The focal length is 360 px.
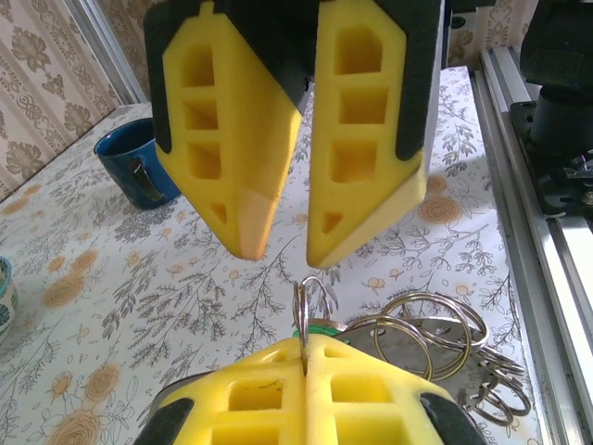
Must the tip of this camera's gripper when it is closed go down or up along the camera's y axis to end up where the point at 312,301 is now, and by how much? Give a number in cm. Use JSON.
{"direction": "down", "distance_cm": 3.2}

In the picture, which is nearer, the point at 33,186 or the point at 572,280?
the point at 572,280

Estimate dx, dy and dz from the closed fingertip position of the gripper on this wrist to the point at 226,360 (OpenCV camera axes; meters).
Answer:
(-0.059, 0.073, 0.189)

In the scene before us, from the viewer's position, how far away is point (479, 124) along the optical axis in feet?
1.474

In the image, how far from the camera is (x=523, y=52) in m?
0.317

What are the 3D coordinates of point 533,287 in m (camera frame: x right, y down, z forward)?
(0.179, 0.050, 0.274)

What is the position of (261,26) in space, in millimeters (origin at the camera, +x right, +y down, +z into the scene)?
(-11, -56, 103)

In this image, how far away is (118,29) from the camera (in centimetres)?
73.3

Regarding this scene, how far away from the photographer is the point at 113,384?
0.288 m

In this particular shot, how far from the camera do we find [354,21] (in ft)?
0.248

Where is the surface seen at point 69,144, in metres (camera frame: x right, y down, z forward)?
(-0.450, -0.154, 0.697)

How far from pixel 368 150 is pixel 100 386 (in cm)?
31.0

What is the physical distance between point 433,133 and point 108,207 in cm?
49.8

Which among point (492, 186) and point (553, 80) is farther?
point (492, 186)

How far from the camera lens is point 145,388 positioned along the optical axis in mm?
279

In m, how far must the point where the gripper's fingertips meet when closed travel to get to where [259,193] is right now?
0.047

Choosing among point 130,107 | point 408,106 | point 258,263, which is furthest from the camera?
point 130,107

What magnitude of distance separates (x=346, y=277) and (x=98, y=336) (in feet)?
0.763

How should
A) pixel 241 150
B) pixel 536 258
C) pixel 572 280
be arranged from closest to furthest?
pixel 241 150, pixel 572 280, pixel 536 258

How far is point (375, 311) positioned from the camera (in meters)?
0.287

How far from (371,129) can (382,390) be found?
0.054 m

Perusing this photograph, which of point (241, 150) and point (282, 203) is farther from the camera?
point (282, 203)

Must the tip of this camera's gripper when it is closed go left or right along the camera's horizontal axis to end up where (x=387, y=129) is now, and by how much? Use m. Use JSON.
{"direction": "right", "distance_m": 0.017}

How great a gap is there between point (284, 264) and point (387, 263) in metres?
0.095

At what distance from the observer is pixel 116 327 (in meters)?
0.331

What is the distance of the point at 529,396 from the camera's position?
219 mm

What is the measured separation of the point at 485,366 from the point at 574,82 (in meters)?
0.260
